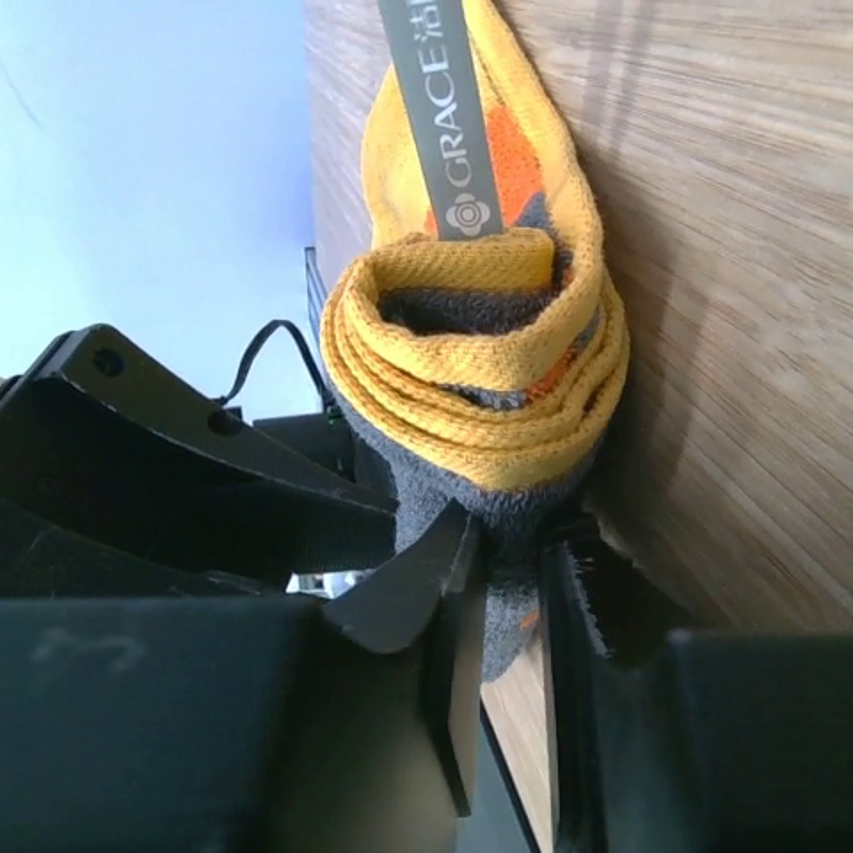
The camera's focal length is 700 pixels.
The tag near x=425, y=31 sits 91 mm from the gripper's fingertips.
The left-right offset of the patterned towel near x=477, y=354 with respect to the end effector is 4 mm left.
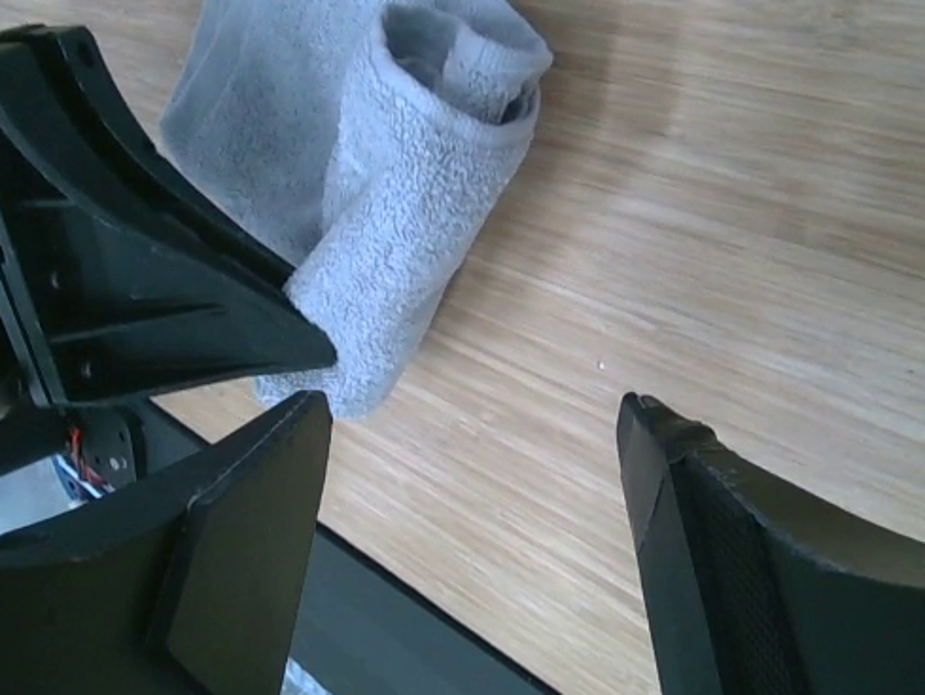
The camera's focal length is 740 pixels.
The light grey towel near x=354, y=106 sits 89 mm from the gripper's fingertips.
